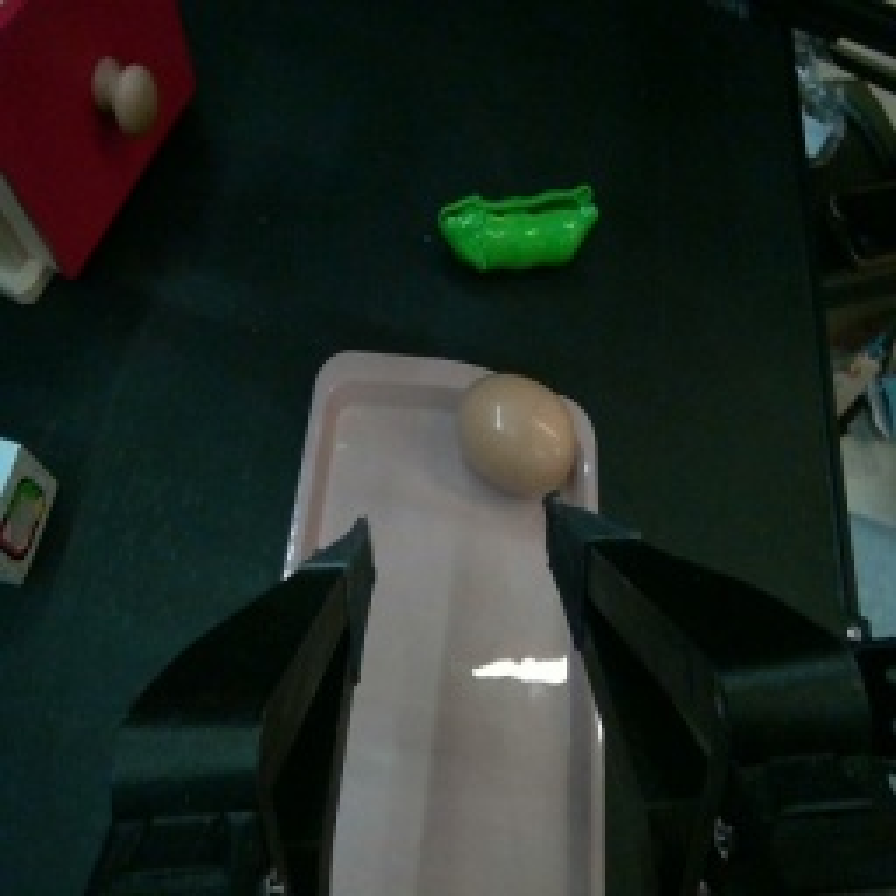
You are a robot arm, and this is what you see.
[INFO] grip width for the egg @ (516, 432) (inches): 2.1
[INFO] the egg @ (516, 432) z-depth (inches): 10.2
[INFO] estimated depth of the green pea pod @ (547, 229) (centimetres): 31.7
